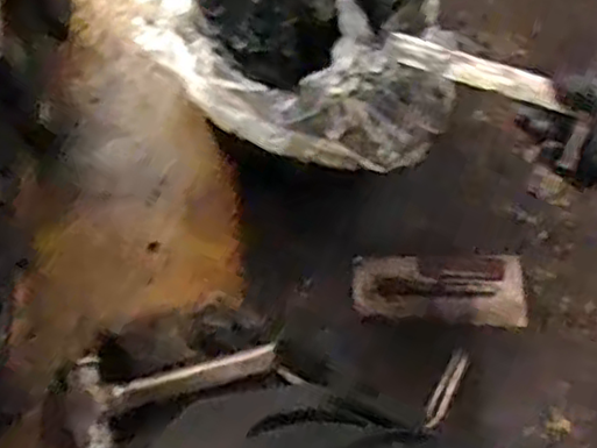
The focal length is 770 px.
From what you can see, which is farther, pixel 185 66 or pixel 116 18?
pixel 116 18

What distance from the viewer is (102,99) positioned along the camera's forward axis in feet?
3.403

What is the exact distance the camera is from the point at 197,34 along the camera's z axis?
0.846m

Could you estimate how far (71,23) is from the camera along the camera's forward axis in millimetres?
1108

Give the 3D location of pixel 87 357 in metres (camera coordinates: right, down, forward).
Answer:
(-0.210, 0.134, 0.816)

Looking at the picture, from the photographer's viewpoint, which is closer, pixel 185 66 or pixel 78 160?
pixel 185 66

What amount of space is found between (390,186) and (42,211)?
40.5 cm

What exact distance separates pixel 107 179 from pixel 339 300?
32.0cm

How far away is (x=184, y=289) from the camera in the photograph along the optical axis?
0.895m

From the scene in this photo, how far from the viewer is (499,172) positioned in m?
0.969

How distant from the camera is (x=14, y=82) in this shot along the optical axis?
3.070 ft

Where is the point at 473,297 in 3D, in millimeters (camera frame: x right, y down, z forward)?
(204, 86, 885)

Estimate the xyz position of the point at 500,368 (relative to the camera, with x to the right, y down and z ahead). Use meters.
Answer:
(0.226, 0.161, 0.847)

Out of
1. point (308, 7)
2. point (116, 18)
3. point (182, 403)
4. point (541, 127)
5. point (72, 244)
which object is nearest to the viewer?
point (541, 127)

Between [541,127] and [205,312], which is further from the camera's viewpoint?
[205,312]

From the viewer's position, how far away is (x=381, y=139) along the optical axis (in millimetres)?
795

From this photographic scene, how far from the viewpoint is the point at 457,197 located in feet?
3.095

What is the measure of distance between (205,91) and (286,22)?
0.839ft

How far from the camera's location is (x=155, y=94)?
1.033 m

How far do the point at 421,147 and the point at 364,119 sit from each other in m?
0.067

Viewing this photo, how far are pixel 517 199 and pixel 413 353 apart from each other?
24.7 centimetres

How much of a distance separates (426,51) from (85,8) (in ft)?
1.828

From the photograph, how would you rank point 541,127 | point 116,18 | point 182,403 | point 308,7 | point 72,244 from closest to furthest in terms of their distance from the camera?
point 541,127 < point 182,403 < point 72,244 < point 308,7 < point 116,18
